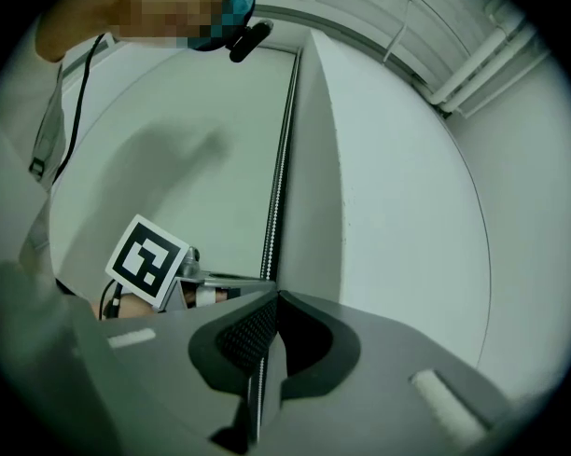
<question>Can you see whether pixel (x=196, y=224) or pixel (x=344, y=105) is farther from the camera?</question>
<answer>Pixel (x=196, y=224).</answer>
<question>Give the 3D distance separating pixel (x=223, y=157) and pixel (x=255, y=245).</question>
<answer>Around 8.2 in.</answer>
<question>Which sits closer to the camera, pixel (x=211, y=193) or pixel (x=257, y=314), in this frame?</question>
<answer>Pixel (x=257, y=314).</answer>
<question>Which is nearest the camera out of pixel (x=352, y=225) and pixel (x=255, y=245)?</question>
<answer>Pixel (x=352, y=225).</answer>
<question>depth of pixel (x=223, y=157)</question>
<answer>Around 10.9 in.</answer>
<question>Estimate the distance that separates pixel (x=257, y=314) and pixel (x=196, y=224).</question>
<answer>Around 8.6 in.</answer>
